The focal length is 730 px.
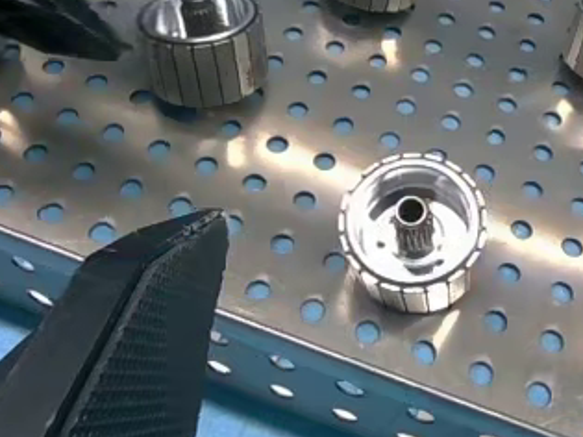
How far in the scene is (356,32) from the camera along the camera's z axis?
246mm

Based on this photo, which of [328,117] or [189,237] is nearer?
[189,237]

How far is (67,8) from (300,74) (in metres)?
0.093

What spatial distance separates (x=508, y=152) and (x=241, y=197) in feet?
0.268

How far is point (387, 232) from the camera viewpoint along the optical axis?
0.595 ft

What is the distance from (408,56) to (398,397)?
0.131m

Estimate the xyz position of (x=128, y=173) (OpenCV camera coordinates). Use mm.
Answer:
(-44, -13, 209)

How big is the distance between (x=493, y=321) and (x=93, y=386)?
138mm

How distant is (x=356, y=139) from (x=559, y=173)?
63 millimetres

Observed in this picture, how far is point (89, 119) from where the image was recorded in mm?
219

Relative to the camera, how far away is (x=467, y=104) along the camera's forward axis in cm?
22.9

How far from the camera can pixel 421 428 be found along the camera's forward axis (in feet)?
0.504

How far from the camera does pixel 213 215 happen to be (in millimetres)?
104

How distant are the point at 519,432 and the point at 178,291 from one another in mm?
83

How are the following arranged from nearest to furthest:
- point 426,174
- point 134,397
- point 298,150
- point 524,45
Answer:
point 134,397 → point 426,174 → point 298,150 → point 524,45

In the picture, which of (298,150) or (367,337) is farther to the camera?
(298,150)

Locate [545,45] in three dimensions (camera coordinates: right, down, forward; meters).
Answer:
(0.089, -0.061, 0.246)

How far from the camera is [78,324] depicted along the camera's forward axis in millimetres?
74

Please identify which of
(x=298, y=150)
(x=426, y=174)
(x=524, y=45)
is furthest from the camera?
(x=524, y=45)

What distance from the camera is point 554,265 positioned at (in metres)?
0.195

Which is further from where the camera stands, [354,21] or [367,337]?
[354,21]

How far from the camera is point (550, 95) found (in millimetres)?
232

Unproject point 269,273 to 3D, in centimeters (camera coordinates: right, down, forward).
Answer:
(-0.5, 1.4, 19.2)
